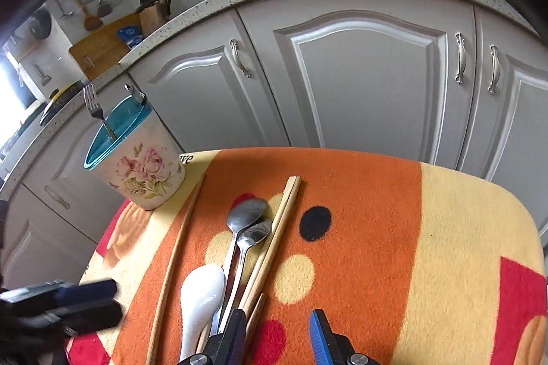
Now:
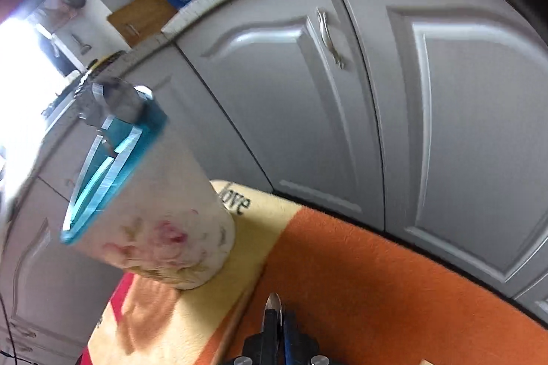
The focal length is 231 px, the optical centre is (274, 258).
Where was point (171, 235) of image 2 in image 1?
[155, 157]
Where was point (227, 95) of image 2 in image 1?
[168, 111]
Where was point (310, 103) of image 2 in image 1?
[230, 107]
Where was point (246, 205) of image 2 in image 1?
[190, 158]
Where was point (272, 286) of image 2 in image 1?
[211, 185]
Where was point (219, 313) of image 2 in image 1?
[179, 205]
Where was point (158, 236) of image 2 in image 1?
[148, 156]
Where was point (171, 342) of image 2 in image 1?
[148, 235]
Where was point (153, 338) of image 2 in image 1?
[134, 243]
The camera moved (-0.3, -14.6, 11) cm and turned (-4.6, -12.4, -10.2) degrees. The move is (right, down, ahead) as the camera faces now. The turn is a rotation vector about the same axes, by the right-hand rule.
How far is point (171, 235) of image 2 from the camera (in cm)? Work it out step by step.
In image 1: (155, 157)
Lens distortion: too large to triangulate
Depth ≈ 13.5 cm
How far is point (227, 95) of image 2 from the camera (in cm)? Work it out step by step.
In image 1: (168, 111)
Lens distortion: too large to triangulate
Depth ≈ 48.4 cm
